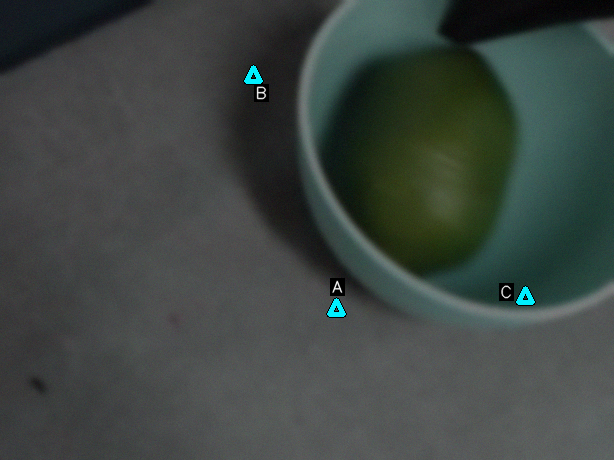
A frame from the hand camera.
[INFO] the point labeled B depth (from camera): 35 centimetres
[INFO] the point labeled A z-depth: 33 centimetres
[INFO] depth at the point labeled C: 31 centimetres
